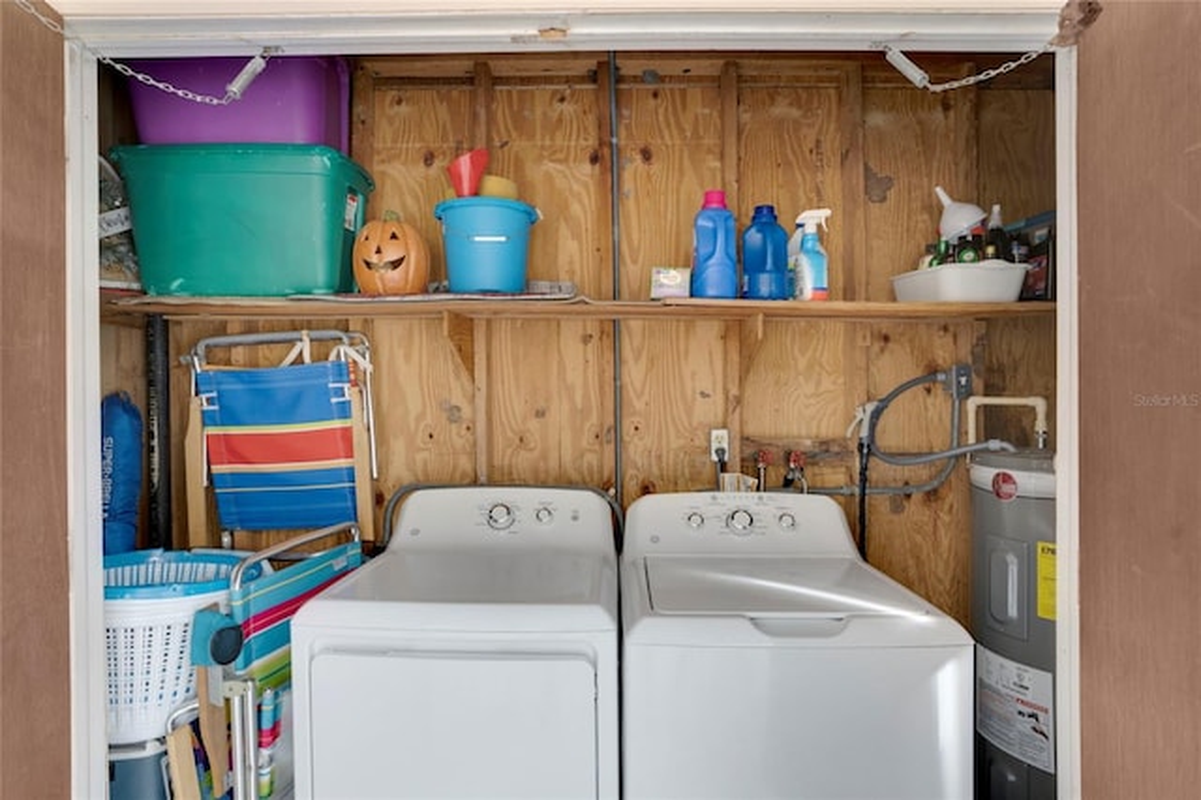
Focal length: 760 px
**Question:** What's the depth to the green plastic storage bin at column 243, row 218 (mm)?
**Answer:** about 1701 millimetres

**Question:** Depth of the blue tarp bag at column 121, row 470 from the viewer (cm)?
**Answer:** about 183.3 centimetres

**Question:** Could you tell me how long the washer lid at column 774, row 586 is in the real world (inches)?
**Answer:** about 22.7 inches

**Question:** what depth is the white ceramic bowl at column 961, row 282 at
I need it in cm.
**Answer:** about 171.1 centimetres

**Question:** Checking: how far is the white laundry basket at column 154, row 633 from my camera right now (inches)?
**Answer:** about 60.2 inches

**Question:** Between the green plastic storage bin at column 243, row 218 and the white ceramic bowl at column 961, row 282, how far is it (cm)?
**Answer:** about 161.7 centimetres

